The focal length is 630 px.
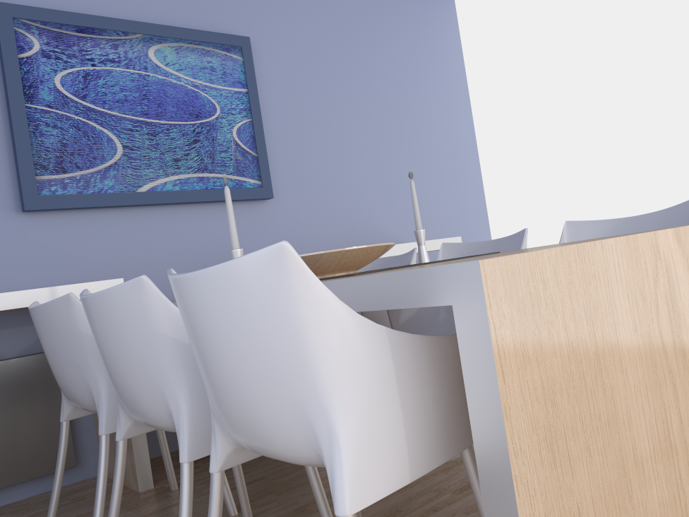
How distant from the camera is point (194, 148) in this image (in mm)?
3191

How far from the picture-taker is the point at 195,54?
326cm

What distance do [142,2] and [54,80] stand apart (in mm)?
680

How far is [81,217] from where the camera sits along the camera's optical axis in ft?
9.44

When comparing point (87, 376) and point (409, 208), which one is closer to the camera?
point (87, 376)

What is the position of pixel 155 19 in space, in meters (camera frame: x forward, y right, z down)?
(3.21, -0.96, -1.22)

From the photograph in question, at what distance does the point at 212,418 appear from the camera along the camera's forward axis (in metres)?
1.28

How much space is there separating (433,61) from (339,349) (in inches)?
154

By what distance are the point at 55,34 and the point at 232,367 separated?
2406mm

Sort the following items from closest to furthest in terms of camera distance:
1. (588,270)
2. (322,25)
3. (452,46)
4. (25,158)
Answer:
(588,270)
(25,158)
(322,25)
(452,46)

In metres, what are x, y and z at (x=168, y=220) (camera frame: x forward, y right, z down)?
(3.14, -0.88, -0.19)

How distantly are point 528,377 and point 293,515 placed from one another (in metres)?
1.22

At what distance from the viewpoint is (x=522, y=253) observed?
3.40 ft

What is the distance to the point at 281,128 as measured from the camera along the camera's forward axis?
3.62 m

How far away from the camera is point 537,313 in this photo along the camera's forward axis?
1044 mm

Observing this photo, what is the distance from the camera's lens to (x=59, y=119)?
2.80 meters

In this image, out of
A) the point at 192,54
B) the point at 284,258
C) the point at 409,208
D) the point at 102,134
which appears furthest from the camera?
the point at 409,208

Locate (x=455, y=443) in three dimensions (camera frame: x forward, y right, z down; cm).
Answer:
(112, 20, 33)

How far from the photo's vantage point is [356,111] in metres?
4.00

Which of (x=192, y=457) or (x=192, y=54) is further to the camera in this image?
(x=192, y=54)

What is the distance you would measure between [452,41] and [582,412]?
408 centimetres

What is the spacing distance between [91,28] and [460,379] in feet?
8.56

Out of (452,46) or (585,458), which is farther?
(452,46)
